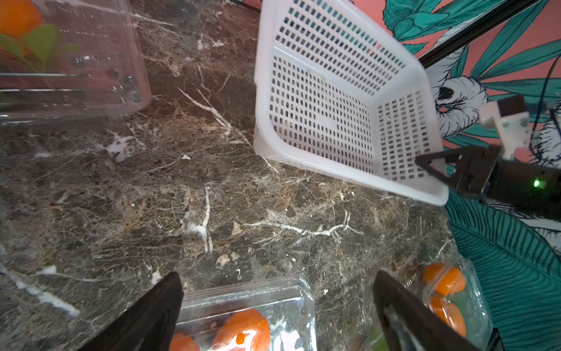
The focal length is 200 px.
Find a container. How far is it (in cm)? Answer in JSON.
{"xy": [73, 70], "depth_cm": 19.7}
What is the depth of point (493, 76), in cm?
50.1
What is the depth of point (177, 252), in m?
0.208
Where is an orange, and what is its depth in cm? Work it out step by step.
Location: (244, 330)
Endpoints: (219, 329), (269, 329)
Apparent size = 269 - 219 = 50 px
Actual size ~ 4.8 cm
Depth = focal length * actual size / apparent size = 200 * 4.8 / 50 = 19.2 cm
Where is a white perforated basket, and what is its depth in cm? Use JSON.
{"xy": [345, 113], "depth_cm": 40.1}
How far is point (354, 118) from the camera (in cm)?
41.3
